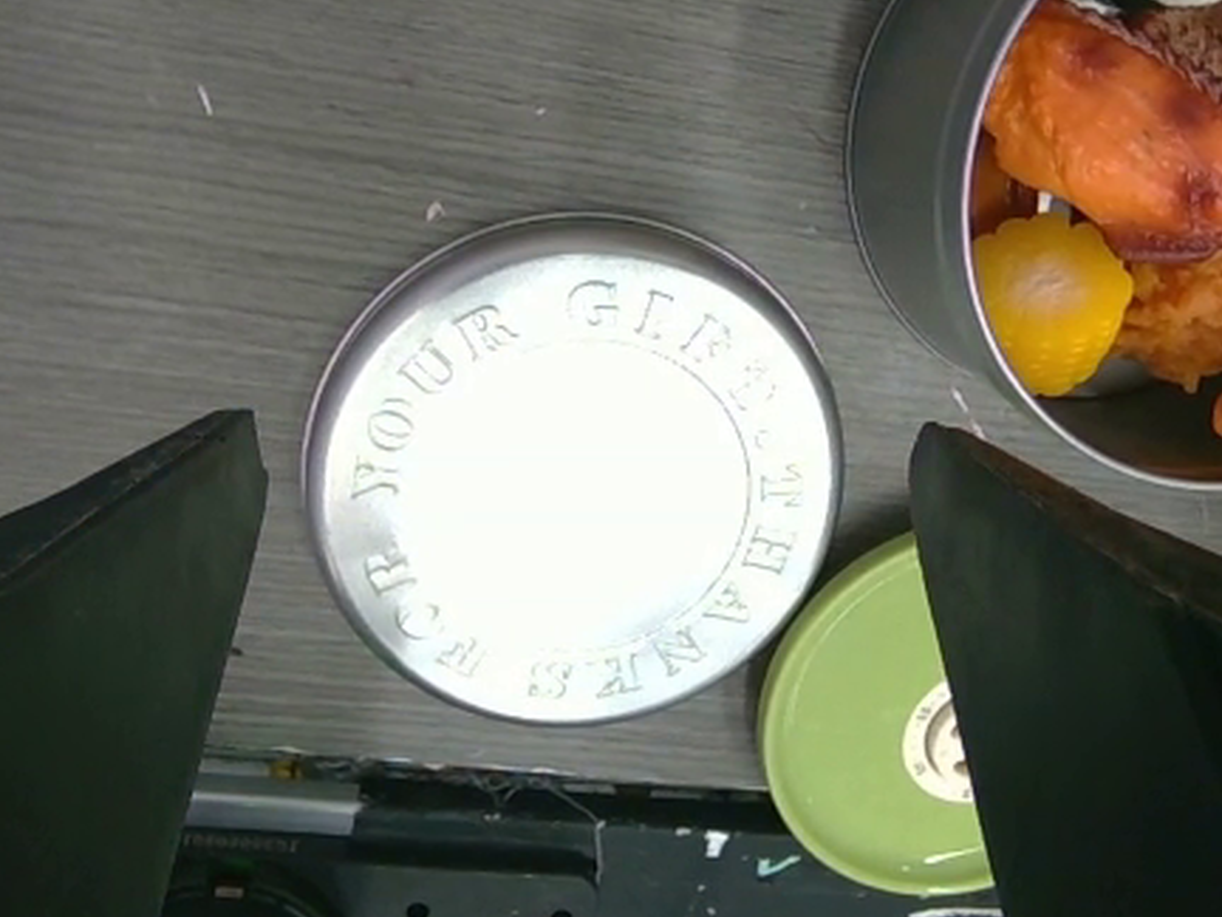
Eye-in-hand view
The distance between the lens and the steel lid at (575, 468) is 10.5 in.
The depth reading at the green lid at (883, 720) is 11.8 in.
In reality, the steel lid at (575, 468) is 5.2 in wide.
